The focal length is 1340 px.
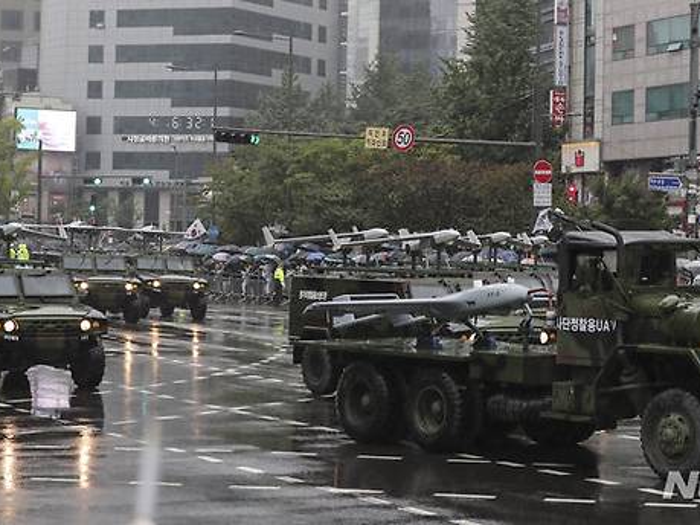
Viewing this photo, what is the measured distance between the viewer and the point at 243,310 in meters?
48.8

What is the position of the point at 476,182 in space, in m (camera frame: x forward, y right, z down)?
(50.75, 4.79, -3.03)

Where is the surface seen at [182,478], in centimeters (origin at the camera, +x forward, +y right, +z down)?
(1385, -173, 222)

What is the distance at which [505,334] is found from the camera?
56.6 ft

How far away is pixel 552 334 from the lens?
1617cm

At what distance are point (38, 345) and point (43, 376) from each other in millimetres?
933

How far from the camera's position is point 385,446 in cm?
1648

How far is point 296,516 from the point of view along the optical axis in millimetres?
11891

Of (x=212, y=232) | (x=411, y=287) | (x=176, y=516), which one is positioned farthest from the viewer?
(x=212, y=232)

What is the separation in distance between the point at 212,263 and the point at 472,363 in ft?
140

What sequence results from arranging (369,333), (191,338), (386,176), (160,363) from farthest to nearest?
(386,176)
(191,338)
(160,363)
(369,333)

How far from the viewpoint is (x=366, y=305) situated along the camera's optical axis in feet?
57.4

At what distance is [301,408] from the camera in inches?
800

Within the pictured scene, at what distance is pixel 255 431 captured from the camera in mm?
17646

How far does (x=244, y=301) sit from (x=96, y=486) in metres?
41.3

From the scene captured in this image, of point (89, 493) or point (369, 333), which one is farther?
point (369, 333)

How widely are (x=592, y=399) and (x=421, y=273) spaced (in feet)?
31.5

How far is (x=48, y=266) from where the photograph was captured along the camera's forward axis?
24336 millimetres

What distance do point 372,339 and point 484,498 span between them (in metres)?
5.51

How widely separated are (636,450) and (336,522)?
6107 mm

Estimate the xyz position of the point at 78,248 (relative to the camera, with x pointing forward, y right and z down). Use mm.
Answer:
(46963, -9461, -505)

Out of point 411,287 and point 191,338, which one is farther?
point 191,338

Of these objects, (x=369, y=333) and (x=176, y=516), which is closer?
(x=176, y=516)
